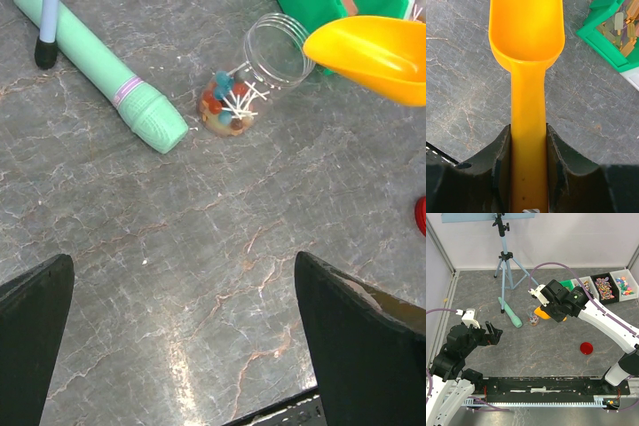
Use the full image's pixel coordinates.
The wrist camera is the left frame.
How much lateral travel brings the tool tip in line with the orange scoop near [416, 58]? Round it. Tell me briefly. Something like 17 cm right.
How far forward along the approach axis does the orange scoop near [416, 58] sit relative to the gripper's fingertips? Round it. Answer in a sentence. I'd say 19 cm.
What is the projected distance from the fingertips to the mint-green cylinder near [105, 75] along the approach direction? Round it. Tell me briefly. Still 24 cm.
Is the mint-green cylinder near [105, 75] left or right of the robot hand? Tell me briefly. Looks like left.
